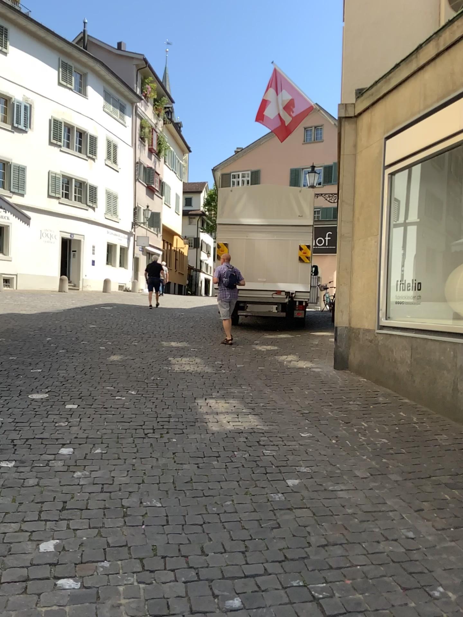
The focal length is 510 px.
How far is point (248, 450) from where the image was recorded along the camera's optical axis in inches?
156

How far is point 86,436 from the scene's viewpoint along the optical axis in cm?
410

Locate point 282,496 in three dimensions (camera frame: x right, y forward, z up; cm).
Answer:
(31, 322, -119)

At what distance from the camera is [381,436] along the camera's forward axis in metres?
4.41

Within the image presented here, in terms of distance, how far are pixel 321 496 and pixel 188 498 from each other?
2.76ft

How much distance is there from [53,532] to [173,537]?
0.62 meters

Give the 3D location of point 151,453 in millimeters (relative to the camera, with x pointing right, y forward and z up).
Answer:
(-599, 3816, -1090)

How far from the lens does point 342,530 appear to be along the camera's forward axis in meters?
2.85

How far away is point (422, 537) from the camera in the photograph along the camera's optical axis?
2811 millimetres

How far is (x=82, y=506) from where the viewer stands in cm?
294

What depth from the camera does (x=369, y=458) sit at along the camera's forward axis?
3922 mm

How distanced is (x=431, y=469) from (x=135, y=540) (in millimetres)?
2227

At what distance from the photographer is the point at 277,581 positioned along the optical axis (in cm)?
234

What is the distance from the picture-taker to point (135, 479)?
3342mm

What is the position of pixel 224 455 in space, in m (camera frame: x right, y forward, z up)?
(-0.06, 3.85, -1.12)
